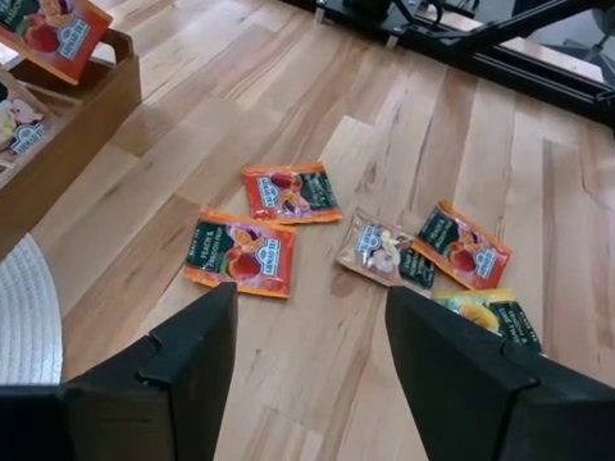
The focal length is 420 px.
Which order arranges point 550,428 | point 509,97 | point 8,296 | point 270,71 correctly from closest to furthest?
point 550,428
point 8,296
point 270,71
point 509,97

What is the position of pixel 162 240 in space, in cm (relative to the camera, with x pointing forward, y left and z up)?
(30.0, 10.7, -0.7)

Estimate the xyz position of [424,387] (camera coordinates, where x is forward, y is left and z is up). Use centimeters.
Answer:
(8.7, -2.4, -3.2)

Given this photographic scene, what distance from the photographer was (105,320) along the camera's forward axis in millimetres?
254

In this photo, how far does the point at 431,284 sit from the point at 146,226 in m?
0.222

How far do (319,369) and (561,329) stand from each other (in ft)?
0.665

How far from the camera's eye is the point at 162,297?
0.894ft

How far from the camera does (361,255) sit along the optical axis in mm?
326

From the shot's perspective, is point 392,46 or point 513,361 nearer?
point 513,361

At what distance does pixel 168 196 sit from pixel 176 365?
0.285 metres

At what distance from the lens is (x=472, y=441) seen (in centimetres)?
7.1

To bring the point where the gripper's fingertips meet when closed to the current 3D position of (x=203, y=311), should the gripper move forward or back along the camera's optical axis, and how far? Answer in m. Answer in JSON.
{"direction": "back", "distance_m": 0.026}

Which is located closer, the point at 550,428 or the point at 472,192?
the point at 550,428

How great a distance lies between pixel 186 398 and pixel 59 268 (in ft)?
0.831

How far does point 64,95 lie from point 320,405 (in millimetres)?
288

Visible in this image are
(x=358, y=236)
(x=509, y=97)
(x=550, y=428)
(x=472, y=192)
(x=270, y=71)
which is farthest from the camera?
(x=509, y=97)

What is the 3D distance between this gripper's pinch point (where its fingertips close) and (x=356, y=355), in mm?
183

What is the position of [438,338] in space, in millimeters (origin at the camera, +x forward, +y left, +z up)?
(81, -25, -21)

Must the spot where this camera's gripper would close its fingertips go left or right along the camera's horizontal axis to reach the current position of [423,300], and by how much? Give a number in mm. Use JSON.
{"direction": "right", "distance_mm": 23}

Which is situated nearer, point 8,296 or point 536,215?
point 8,296

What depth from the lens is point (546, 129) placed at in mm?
522

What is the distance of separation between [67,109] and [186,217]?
119 millimetres

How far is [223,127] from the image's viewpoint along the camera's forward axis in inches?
15.48

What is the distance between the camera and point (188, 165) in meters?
0.352

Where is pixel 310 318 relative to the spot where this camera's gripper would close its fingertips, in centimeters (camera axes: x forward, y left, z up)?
(17.9, 0.2, -4.1)

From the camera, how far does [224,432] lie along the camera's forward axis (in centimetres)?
23.1

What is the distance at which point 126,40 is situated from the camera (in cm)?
33.8
